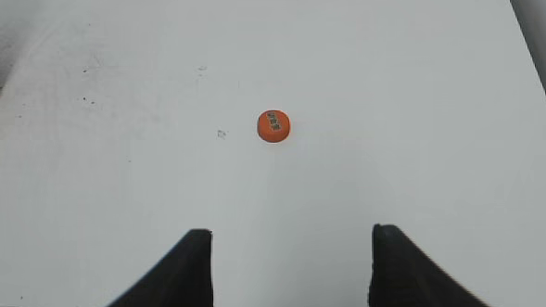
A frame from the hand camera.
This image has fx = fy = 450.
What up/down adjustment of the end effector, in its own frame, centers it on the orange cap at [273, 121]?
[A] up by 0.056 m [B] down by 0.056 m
[B] down by 0.056 m
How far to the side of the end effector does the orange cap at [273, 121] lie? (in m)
left by 0.014 m
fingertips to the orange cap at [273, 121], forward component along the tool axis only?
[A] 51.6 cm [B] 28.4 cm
[B] 28.4 cm
